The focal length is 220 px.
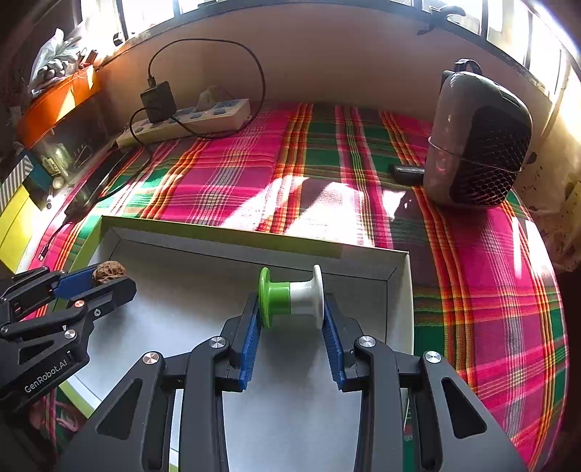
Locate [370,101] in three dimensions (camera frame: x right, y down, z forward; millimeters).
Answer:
(143, -250, 318)

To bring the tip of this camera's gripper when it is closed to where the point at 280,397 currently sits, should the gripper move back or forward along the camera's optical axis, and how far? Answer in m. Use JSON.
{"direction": "back", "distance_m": 0.027}

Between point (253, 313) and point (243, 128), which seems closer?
point (253, 313)

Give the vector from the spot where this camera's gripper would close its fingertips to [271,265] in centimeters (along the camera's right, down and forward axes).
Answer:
(-1.3, -2.2, 2.2)

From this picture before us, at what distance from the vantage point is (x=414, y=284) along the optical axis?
139 millimetres

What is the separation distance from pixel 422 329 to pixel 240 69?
43.7 centimetres

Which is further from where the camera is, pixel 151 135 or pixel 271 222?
pixel 151 135

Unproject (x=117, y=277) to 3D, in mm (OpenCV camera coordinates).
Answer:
(-124, 25, 125)

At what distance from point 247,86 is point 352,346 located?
0.417m

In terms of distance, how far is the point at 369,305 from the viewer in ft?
0.429

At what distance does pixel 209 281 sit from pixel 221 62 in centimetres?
37.8

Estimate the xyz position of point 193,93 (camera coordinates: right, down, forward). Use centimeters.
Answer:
(-18.7, -29.2, 33.4)

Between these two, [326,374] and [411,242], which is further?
[411,242]

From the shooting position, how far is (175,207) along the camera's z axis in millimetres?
193

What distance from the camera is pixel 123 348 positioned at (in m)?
0.116

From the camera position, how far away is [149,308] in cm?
13.5

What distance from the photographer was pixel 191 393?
0.165 feet

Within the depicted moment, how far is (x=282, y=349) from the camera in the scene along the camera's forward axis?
119 mm

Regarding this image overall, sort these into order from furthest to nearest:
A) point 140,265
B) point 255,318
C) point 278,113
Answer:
point 278,113 > point 140,265 > point 255,318

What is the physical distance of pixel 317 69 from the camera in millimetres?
288

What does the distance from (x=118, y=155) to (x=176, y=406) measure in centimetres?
37.8

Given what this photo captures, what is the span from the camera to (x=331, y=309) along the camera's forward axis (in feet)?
0.328

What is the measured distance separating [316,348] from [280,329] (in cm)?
2.4

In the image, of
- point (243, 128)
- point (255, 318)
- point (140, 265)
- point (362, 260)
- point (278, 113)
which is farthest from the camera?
point (278, 113)

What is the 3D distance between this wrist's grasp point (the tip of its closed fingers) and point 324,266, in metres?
0.032

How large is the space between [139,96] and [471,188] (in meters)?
0.588

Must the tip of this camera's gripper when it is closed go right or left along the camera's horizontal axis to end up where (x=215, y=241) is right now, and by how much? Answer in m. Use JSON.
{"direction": "left", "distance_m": 0.049}
